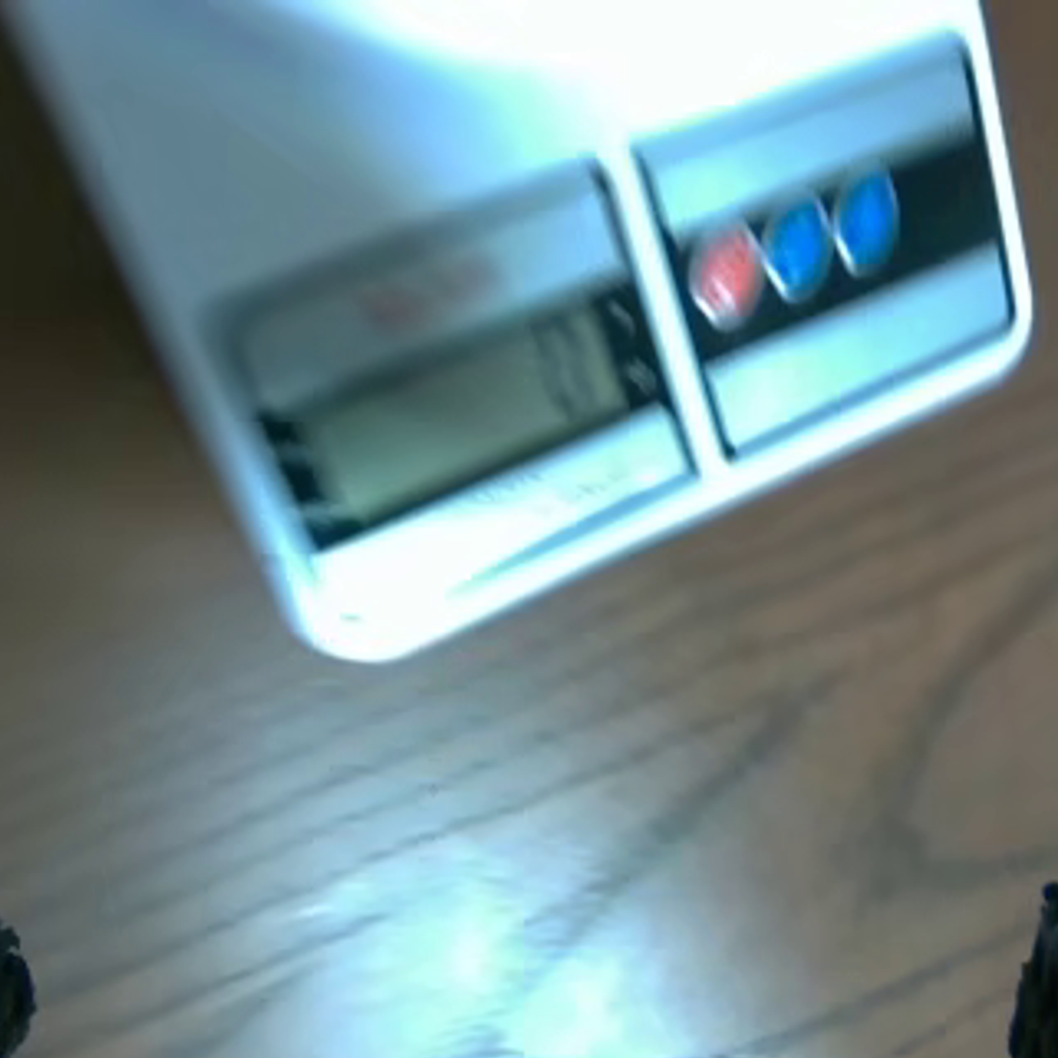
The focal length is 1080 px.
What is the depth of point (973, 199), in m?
0.197
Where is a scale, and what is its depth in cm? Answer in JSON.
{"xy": [571, 252], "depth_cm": 17.5}
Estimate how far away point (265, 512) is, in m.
0.167
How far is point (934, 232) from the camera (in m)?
0.196
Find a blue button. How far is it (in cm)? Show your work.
Position in the image: (871, 196)
Endpoints: (868, 176), (868, 271)
Size in the image = 271 - 176 = 95 px
Actual size ≈ 1.6 cm
Distance = focal length * actual size / size in the image = 1080 * 1.6 / 95 = 18.2 cm
